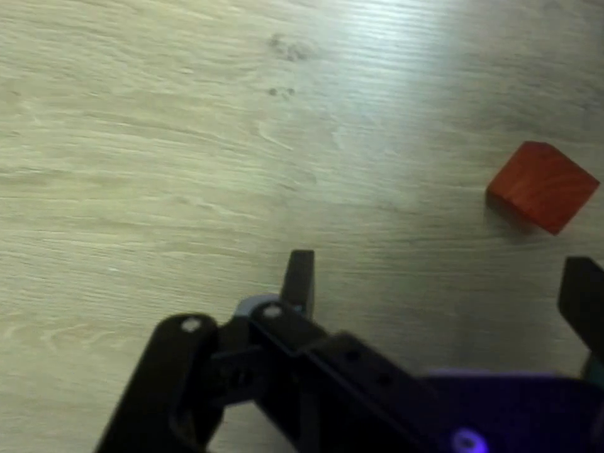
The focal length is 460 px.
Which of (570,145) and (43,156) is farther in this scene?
(43,156)

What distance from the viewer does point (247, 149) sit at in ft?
1.00

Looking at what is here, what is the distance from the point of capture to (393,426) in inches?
2.87

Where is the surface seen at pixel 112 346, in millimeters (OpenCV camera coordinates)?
(-135, 87, 344)

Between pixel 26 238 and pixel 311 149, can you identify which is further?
pixel 26 238

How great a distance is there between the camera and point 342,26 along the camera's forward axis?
0.924ft

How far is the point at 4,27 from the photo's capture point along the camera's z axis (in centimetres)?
31.1

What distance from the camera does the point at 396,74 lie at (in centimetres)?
28.2

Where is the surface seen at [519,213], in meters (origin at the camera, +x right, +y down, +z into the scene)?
(0.127, -0.008, 0.260)

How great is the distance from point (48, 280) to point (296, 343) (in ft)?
0.96

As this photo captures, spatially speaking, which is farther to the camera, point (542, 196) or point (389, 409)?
point (542, 196)

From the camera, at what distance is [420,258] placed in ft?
0.99

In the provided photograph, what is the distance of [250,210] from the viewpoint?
31.1cm

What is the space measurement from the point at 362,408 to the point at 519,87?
257 mm

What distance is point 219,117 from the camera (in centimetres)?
30.2

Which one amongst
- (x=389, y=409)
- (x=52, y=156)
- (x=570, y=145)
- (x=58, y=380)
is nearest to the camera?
(x=389, y=409)

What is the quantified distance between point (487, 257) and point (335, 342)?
22.8 centimetres

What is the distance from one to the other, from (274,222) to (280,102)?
0.08 meters

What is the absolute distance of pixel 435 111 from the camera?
11.14 inches

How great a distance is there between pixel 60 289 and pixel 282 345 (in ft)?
0.94

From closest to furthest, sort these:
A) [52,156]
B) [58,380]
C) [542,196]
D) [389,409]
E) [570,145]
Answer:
1. [389,409]
2. [542,196]
3. [570,145]
4. [52,156]
5. [58,380]

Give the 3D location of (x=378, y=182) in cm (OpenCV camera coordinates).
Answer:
(5.0, -2.8, 29.6)

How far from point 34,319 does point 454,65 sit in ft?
1.10
